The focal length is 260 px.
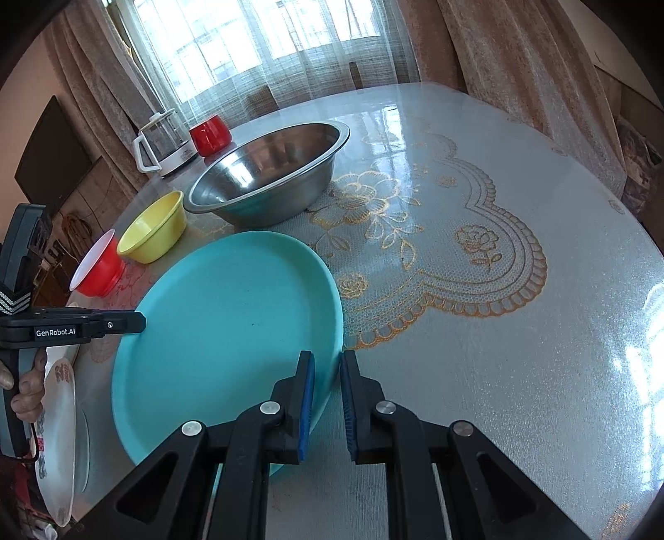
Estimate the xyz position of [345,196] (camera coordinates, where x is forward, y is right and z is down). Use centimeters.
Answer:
(22.8, 1.8, -8.7)

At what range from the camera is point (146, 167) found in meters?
0.483

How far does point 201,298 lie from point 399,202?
18.6cm

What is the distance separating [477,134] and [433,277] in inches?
10.58

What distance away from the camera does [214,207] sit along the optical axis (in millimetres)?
179

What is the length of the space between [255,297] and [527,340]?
7.07 inches

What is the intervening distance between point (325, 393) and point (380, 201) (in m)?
0.164

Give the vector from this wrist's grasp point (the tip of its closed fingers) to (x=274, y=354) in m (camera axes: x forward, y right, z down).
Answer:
(0.018, -0.032, 0.002)

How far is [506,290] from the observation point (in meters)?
0.129

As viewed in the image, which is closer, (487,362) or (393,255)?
(487,362)

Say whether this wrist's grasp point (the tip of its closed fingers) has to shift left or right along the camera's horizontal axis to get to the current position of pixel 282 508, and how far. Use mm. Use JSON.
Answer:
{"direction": "left", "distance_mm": 23}

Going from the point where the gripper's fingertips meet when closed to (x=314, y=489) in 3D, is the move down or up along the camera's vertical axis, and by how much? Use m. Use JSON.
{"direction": "down", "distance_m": 0.060}

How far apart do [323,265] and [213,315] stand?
0.095 metres

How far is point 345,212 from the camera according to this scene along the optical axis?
0.212 metres

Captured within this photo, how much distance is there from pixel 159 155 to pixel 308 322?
0.680m

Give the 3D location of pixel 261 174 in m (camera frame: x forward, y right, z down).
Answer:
(0.272, -0.077, -0.136)

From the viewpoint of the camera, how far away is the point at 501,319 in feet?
0.395

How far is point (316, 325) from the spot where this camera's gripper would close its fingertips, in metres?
0.026

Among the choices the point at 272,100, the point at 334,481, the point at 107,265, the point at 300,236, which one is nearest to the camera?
the point at 334,481

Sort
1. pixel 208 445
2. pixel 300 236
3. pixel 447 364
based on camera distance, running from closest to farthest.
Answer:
pixel 208 445
pixel 447 364
pixel 300 236

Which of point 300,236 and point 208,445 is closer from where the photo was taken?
point 208,445

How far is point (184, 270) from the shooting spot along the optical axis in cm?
22.2

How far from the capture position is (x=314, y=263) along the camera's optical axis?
6.54 inches

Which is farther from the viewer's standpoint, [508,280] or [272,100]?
[272,100]

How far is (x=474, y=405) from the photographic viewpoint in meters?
0.100

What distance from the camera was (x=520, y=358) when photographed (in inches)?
4.09

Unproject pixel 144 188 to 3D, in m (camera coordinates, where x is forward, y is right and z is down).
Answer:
(0.612, -0.579, -0.322)
